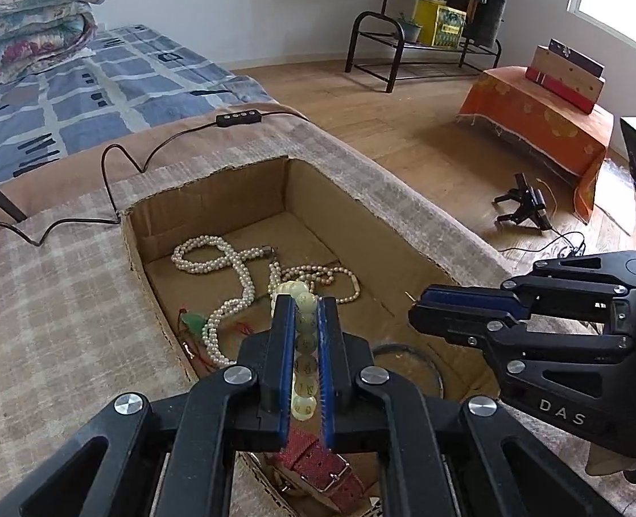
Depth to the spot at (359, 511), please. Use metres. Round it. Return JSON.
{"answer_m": 0.14}
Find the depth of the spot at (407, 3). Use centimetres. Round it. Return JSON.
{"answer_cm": 160}
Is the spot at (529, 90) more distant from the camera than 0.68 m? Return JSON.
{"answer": true}
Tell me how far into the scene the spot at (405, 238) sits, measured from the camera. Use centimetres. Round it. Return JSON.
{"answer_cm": 26}
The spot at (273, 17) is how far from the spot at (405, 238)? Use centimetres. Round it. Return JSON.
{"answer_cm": 170}
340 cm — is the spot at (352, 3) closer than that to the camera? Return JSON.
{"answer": true}
